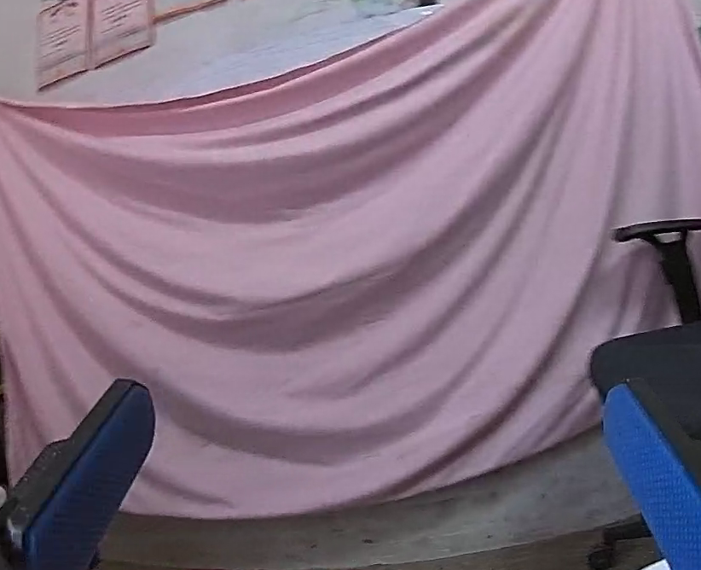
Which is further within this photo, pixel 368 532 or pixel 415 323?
pixel 368 532

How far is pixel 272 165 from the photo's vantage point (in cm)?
105.4

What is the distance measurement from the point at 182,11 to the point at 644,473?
4.473 ft

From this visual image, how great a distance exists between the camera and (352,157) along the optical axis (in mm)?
1043

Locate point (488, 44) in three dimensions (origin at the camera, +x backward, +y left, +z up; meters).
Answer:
(-0.996, -0.290, 0.503)

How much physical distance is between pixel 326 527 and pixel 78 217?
927mm

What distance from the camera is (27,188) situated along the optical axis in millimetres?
1115

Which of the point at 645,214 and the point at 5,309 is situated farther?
the point at 5,309

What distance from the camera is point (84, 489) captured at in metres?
0.08

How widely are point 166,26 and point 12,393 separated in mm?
981

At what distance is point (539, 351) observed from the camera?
97.4 cm

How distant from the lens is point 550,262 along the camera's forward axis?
986 millimetres

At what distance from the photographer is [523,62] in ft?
3.27

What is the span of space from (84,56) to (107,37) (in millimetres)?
84

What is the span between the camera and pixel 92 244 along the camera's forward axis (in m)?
1.10

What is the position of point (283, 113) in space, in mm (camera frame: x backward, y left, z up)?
(-1059, 144, 360)

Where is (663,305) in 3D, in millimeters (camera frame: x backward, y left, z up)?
(-933, -633, -53)

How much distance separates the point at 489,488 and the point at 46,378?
105.5cm

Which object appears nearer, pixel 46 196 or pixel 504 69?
pixel 504 69

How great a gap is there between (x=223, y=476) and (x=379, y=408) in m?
0.38

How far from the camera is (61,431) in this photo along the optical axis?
1.08 metres
